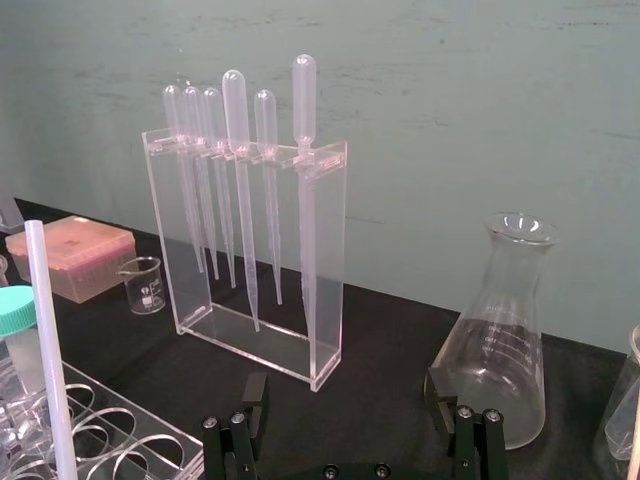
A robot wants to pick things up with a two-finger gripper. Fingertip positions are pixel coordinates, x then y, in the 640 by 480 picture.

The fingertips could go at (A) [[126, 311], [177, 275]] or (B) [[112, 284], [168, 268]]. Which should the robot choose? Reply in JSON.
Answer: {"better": "A", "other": "slips"}

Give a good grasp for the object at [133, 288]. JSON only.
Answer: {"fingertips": [[114, 298], [174, 283]]}

